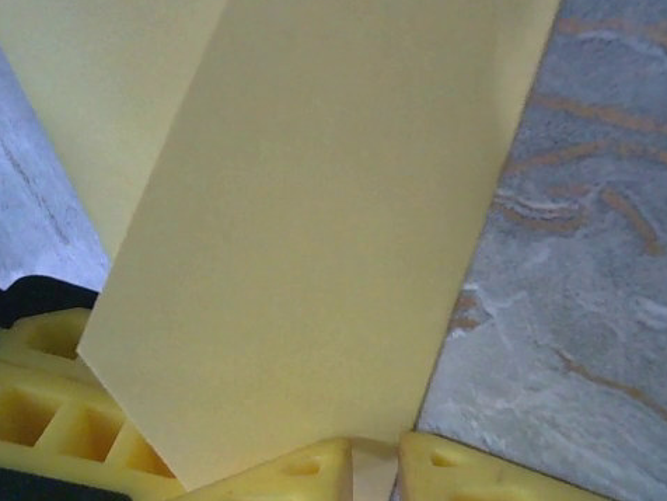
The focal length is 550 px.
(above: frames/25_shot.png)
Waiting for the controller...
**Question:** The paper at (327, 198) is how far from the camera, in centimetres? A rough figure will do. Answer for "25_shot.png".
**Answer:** approx. 8 cm

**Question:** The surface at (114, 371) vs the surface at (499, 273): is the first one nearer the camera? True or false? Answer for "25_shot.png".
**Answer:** false

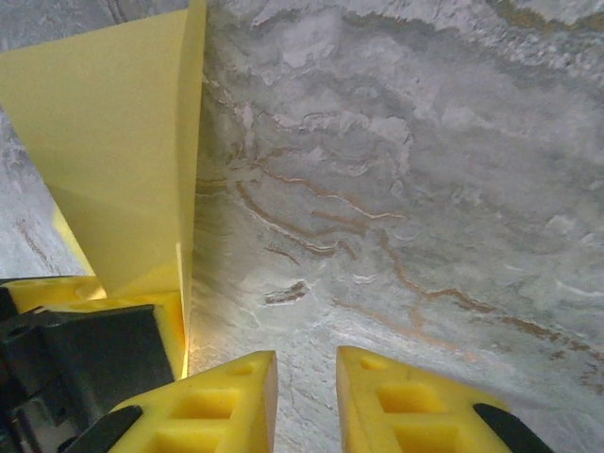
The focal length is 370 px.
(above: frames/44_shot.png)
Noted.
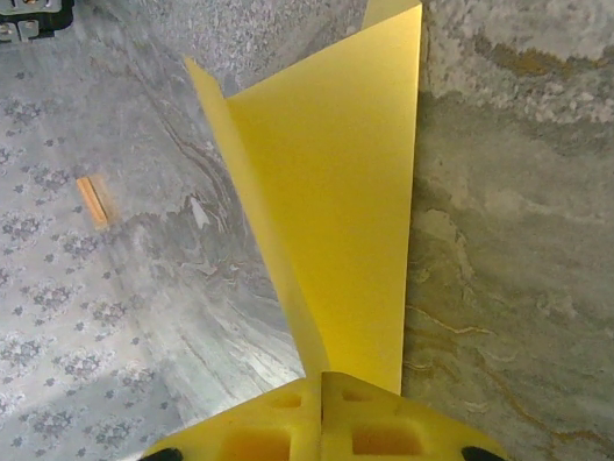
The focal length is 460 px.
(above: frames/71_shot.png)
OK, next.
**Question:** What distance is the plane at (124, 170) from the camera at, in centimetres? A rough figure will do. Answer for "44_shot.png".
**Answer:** approx. 18 cm

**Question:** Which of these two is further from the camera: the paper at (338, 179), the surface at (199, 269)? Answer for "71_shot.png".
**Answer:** the surface at (199, 269)

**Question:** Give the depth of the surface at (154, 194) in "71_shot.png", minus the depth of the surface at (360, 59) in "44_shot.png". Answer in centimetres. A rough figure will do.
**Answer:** 20 cm

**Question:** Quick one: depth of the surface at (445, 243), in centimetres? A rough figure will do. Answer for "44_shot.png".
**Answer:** approx. 11 cm

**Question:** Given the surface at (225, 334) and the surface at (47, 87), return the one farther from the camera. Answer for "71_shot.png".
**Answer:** the surface at (47, 87)

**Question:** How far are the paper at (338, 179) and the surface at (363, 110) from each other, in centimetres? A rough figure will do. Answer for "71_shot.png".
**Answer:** approx. 2 cm

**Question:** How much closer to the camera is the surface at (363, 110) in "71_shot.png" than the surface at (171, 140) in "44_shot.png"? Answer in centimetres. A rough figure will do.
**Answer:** 6 cm

